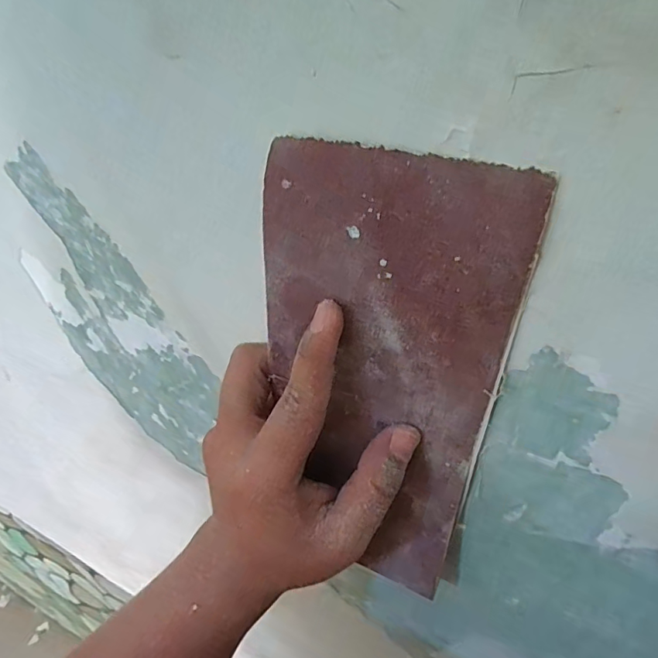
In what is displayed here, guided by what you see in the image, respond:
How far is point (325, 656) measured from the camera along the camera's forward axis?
2.537 feet

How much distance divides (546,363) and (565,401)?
0.067ft

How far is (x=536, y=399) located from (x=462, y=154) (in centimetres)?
10.5

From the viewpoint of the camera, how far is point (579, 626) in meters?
0.274

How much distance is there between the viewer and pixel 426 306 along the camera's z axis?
0.618 ft

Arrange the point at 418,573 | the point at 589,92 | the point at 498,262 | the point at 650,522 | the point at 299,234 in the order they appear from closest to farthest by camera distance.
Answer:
1. the point at 589,92
2. the point at 498,262
3. the point at 299,234
4. the point at 650,522
5. the point at 418,573

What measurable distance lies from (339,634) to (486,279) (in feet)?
2.572

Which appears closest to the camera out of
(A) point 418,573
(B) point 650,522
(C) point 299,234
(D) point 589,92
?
(D) point 589,92

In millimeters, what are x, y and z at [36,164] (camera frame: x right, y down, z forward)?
(-157, -88, 265)

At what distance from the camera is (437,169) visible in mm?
160

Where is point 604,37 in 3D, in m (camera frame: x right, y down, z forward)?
(0.069, -0.073, 0.124)

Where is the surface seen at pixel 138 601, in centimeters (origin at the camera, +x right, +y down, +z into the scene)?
(-11.4, 16.3, 29.5)

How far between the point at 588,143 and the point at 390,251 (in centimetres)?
6.9

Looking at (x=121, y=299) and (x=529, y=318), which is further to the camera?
(x=121, y=299)

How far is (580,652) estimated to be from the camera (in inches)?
11.33

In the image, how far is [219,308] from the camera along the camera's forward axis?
280 mm

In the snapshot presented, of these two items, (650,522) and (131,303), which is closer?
(650,522)

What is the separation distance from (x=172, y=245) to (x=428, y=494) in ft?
0.603

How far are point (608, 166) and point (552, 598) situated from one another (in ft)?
0.791

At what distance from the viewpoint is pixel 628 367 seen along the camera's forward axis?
0.574 ft

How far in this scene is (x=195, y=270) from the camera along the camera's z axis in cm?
26.4

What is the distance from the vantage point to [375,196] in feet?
0.559

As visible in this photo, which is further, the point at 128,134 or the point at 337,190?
the point at 128,134
